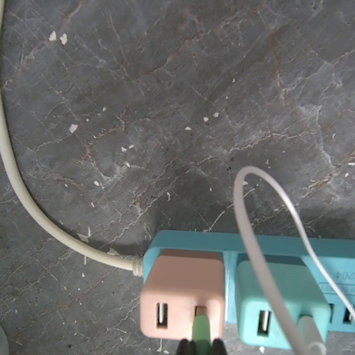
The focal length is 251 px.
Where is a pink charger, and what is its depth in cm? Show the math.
Location: (182, 286)
Opposite edges: (140, 294), (224, 296)
Apparent size = sqrt((224 - 140)**2 + (296 - 294)**2) = 84 px
Real size ~ 4.1 cm
Depth = focal length * real size / apparent size = 251 * 4.1 / 84 = 12.3 cm
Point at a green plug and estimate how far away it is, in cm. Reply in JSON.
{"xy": [202, 326], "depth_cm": 9.8}
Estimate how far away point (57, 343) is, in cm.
21.8
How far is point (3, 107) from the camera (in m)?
0.175
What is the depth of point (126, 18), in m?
0.159
